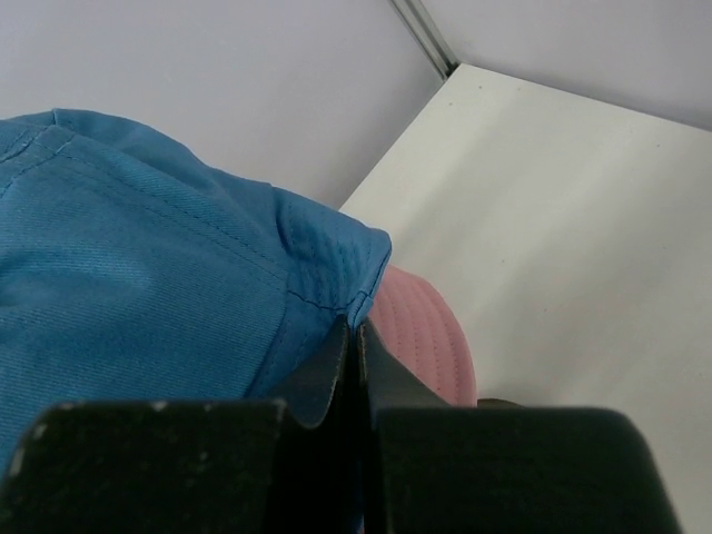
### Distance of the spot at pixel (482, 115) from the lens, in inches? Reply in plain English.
The camera sees the spot at pixel (482, 115) at a depth of 25.2 in.

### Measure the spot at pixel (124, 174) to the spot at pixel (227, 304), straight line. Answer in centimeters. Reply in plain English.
Straight-line distance, the spot at pixel (124, 174) to the spot at pixel (227, 304): 5.7 cm.

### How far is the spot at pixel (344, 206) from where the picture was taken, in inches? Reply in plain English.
The range from the camera to the spot at pixel (344, 206) is 29.5 in.

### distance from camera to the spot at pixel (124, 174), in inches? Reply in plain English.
In camera coordinates, the spot at pixel (124, 174) has a depth of 5.7 in.

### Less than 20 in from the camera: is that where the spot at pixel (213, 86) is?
No.

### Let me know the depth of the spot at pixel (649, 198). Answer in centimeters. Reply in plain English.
From the viewpoint of this photo, the spot at pixel (649, 198) is 44.8 cm away.

